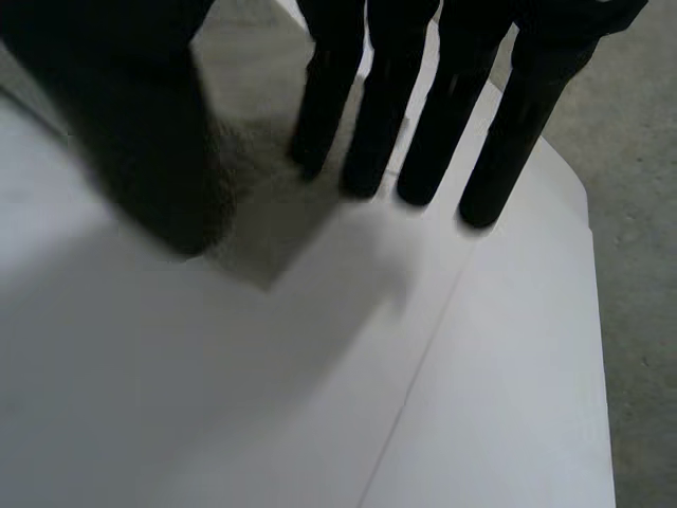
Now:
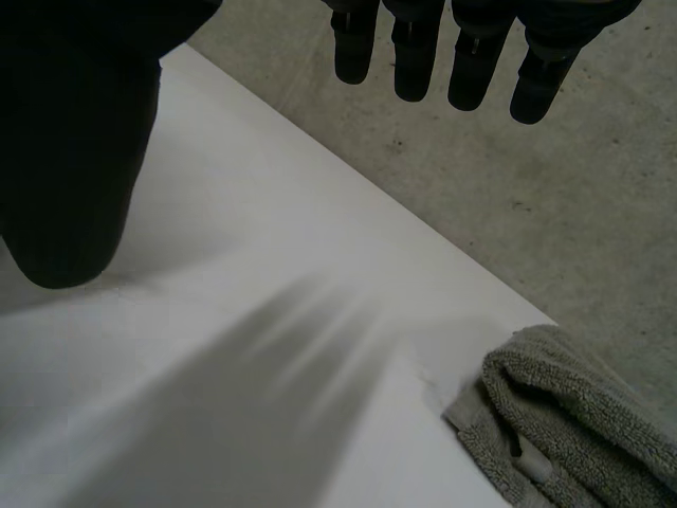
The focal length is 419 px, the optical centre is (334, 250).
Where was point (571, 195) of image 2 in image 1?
out of view
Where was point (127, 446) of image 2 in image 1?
out of view
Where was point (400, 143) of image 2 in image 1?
out of view
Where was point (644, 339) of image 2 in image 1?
[639, 167]
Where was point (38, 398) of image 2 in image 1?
out of view
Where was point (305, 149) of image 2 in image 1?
out of view
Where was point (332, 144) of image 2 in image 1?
out of view
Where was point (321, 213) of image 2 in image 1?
out of view
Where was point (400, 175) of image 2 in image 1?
out of view
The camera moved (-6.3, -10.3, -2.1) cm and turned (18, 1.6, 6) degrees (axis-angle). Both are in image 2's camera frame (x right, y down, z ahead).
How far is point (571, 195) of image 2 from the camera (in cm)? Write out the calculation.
In image 1: out of view, so can't triangulate
Depth ≈ 59.1 cm
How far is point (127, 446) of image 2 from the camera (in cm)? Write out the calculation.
In image 1: out of view, so can't triangulate
Depth ≈ 16.7 cm
